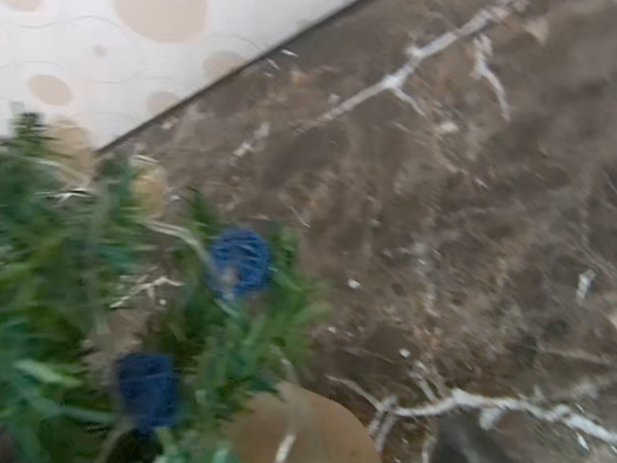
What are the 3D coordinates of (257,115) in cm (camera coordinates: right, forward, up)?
(-5.1, 53.1, 10.5)

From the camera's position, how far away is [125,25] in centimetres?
57.9

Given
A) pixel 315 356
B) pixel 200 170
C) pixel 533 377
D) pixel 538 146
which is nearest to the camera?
pixel 533 377

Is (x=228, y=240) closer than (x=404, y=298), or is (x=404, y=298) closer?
(x=228, y=240)

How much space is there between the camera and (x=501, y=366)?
1.054ft

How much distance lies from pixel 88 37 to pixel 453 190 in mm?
448

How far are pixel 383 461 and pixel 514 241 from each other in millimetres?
134

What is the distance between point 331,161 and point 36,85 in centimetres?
44.9

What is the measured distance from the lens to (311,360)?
1.294 feet

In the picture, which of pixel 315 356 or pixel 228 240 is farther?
pixel 315 356

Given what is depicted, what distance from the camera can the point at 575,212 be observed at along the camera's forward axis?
32.5 cm

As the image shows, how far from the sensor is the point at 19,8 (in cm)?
55.9

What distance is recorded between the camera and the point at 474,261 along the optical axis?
350 millimetres

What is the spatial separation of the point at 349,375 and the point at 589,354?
13.3 cm

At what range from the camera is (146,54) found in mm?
619

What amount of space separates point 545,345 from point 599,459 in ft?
0.159

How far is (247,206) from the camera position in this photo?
490 mm

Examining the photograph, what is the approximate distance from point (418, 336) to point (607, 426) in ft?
0.321

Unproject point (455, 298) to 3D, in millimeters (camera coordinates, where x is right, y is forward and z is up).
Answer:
(80, 349, -32)

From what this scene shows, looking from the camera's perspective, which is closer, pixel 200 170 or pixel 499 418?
pixel 499 418

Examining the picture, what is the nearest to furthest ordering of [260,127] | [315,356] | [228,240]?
[228,240] < [315,356] < [260,127]

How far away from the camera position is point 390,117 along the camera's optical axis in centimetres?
42.7

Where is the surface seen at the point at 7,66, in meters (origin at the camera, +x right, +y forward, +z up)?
(-0.379, 0.638, 0.191)
